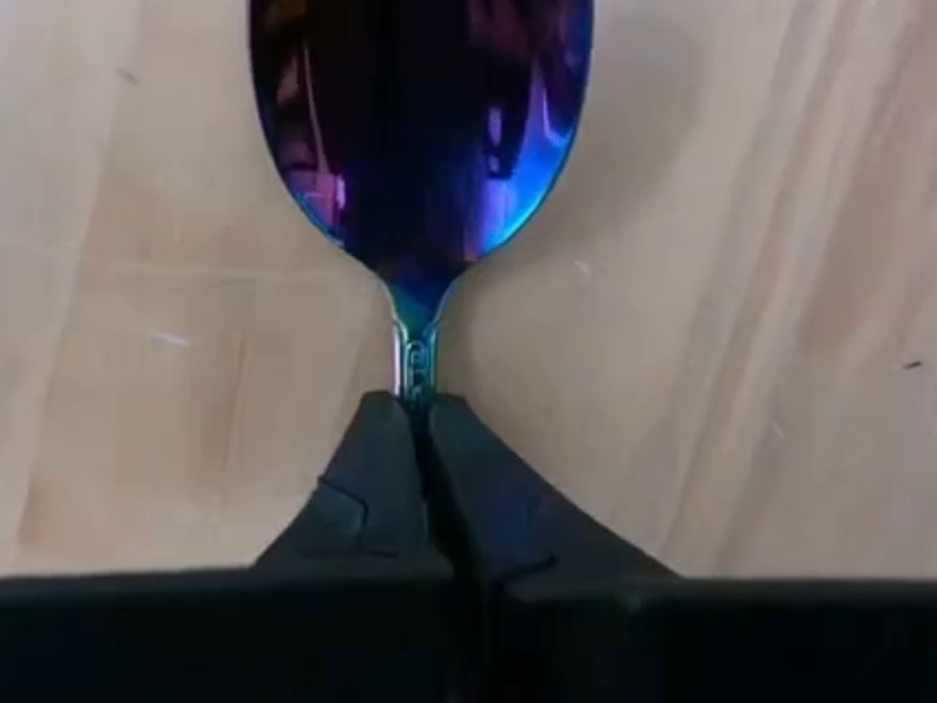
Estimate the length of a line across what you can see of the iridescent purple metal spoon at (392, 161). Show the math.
Actual span ≈ 3.7 cm
Edges: (275, 161), (564, 161)
Apparent span = 564 − 275 = 289 px
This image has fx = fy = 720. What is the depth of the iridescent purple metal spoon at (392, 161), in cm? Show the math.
Distance = focal length × actual span / apparent span = 720 × 3.7 / 289 = 9.2 cm
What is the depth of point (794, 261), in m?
0.098
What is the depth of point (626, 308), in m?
0.099
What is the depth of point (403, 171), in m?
0.092
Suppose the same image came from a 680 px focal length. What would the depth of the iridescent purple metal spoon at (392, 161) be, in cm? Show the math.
Distance = focal length × actual span / apparent span = 680 × 3.7 / 289 = 8.7 cm
